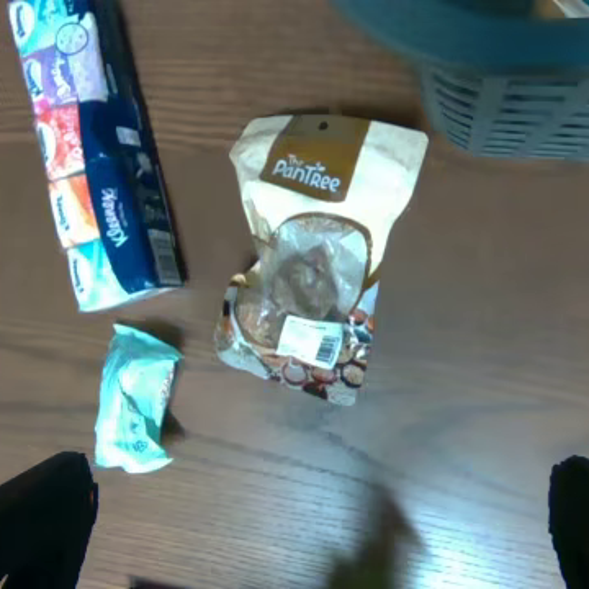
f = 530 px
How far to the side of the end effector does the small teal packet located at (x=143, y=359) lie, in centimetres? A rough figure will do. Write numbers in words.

Fourteen centimetres to the left

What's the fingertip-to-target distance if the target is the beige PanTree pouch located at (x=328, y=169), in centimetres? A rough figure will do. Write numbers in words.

Thirty-two centimetres

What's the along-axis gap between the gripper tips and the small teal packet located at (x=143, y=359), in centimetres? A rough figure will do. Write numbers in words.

Twenty-nine centimetres

